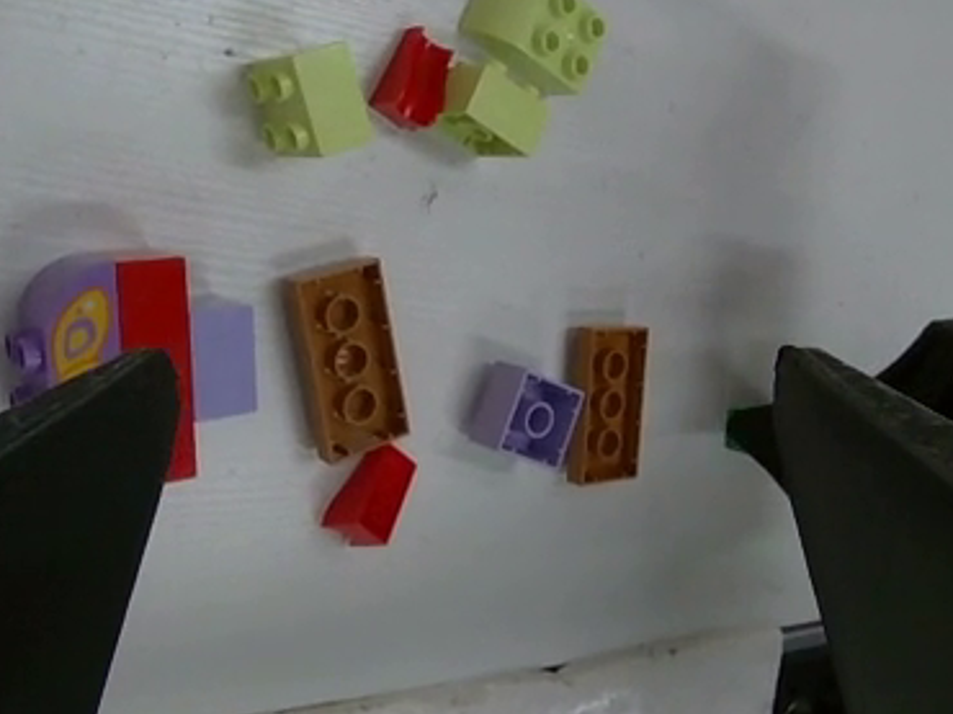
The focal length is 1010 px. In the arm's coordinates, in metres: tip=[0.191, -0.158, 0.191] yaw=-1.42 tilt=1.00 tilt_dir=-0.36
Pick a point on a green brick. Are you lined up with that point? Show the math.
Green brick: at (495, 117)
Where the gripper would land if lowered vertically: (139, 294)
Error right in the picture ≈ 0.118 m
Error up in the picture ≈ 0.053 m
Picture right, in the arm's axes = (cos(yaw), sin(yaw)) = (cos(-1.42), sin(-1.42)) = (0.150, -0.989)
Picture up, in the arm's axes = (-sin(yaw), cos(yaw)) = (0.989, 0.150)
Move = error right × picture right + error up × picture up = 0.118 × (0.150, -0.989) + 0.053 × (0.989, 0.150) = (0.070, -0.109) m
Goal = tip + move = (0.191, -0.158) + (0.070, -0.109) = (0.261, -0.267) m
Distance to move = √(0.070² + (-0.109)²) = 0.130 m
Lined up (within 0.02 m)? 0.130 ≥ 0.02, so no
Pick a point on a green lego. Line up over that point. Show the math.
Green lego: at (531, 24)
Where the gripper would land if lowered vertically: (139, 294)
Error right in the picture ≈ 0.143 m
Error up in the picture ≈ 0.088 m
Picture right, in the arm's axes = (cos(yaw), sin(yaw)) = (cos(-1.42), sin(-1.42)) = (0.150, -0.989)
Picture up, in the arm's axes = (-sin(yaw), cos(yaw)) = (0.989, 0.150)
Move = error right × picture right + error up × picture up = 0.143 × (0.150, -0.989) + 0.088 × (0.989, 0.150) = (0.108, -0.128) m
Goal = tip + move = (0.191, -0.158) + (0.108, -0.128) = (0.299, -0.286) m
Distance to move = √(0.108² + (-0.128)²) = 0.167 m
Lined up before the move (within 0.02 m)? 0.167 ≥ 0.02, so no
